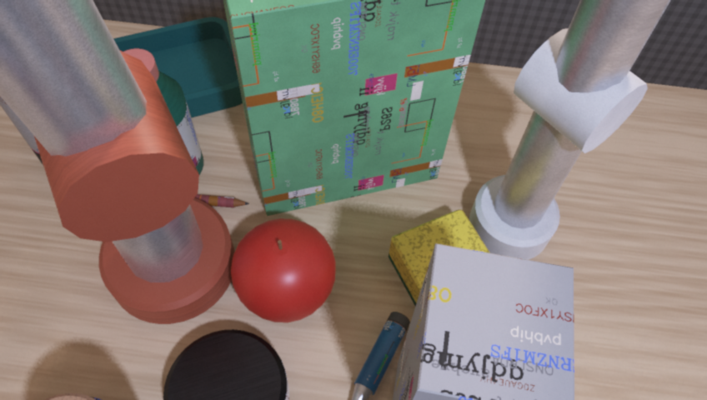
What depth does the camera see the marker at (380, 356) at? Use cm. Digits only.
45.3
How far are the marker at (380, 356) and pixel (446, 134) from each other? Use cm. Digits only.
18.4
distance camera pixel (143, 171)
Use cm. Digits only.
32.7
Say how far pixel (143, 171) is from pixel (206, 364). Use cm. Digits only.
16.5
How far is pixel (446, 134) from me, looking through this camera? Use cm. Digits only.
49.9
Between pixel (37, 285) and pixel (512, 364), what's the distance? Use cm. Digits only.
39.3
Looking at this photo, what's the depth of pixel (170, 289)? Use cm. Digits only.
45.6
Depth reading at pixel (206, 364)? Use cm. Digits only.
42.7
